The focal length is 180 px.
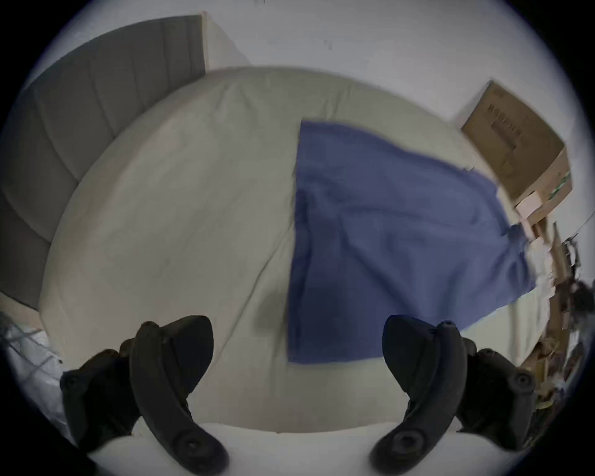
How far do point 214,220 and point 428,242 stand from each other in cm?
25.3

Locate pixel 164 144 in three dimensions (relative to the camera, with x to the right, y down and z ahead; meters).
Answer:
(-0.233, -0.165, 0.220)

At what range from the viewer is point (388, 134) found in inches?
11.87

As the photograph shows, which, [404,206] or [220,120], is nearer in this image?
[404,206]

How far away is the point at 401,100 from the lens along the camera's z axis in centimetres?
53.4

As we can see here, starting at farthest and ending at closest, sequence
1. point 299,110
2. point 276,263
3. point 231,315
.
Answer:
point 299,110
point 276,263
point 231,315

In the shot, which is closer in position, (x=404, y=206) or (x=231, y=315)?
(x=231, y=315)

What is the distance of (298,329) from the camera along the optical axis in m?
0.13

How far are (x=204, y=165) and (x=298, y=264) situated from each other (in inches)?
7.00

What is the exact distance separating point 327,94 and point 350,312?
52.7 centimetres

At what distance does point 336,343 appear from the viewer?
0.422 feet

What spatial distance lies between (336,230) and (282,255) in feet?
0.20

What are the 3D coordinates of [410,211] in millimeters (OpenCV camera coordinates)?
(149, -36, 203)

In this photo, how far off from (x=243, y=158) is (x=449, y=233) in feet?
1.02

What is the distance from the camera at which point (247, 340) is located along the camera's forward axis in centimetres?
12.2

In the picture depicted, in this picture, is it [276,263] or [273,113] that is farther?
[273,113]

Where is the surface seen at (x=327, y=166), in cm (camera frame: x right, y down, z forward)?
(3.9, -9.6, 22.0)

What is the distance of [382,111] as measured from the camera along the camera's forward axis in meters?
0.38

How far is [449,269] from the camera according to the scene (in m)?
0.17

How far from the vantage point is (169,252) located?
0.476ft

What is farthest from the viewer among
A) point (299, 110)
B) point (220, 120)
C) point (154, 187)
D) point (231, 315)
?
point (299, 110)

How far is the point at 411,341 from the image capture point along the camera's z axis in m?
0.06

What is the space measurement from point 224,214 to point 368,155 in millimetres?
229
